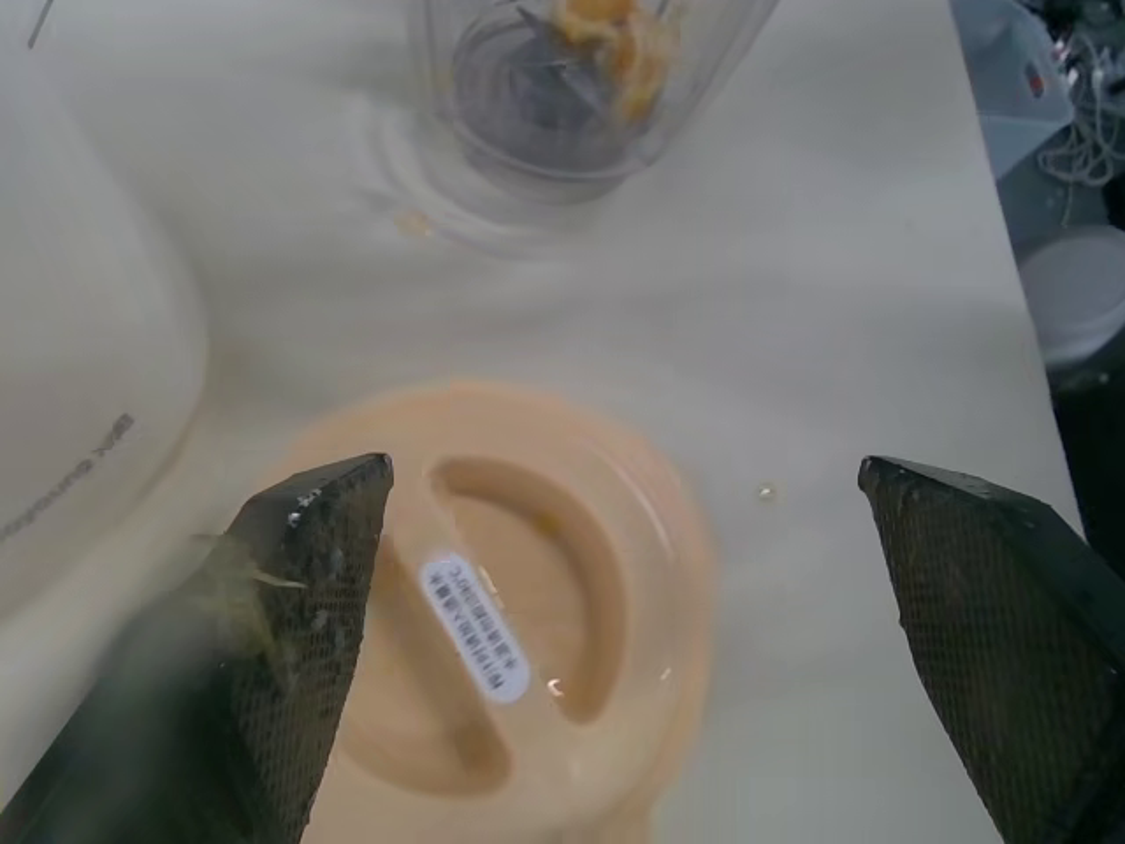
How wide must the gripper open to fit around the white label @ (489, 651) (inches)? approx. 0.4 in
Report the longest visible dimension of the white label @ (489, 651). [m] approx. 0.035 m
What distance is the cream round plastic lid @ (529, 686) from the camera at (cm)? approx. 15.0 cm
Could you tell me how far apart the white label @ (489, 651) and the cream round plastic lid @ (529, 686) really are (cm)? approx. 1.2 cm
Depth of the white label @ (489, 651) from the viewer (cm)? approx. 15.2 cm
